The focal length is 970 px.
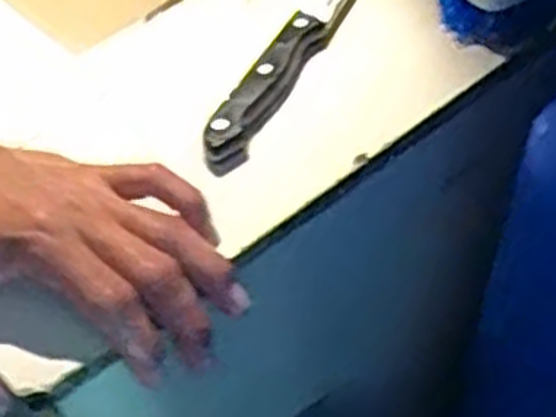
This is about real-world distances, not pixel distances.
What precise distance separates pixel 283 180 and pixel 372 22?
0.15 m

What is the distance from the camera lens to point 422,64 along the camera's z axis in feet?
2.10

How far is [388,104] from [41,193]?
0.32 meters

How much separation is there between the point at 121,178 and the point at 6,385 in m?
0.10

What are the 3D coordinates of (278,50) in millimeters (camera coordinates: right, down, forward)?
(0, -80, 501)

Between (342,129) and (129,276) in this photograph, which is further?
(342,129)

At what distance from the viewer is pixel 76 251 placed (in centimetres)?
38.7

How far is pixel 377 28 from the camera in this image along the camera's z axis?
649mm

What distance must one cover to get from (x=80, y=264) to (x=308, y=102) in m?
0.35

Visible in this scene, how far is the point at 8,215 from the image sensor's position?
1.286 ft

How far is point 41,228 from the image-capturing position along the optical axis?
0.39 meters

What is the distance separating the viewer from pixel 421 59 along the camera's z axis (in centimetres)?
63.9

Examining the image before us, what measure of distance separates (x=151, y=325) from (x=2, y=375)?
0.209 ft

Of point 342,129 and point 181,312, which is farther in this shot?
point 342,129

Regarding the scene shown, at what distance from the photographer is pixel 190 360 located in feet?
1.32

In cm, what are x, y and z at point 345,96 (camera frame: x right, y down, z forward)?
(4.7, -7.8, 69.0)

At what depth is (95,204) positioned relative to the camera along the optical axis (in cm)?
40.8

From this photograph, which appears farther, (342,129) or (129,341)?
(342,129)

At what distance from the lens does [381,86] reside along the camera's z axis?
0.67 meters

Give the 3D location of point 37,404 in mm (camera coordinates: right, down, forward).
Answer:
(-98, 80, 388)
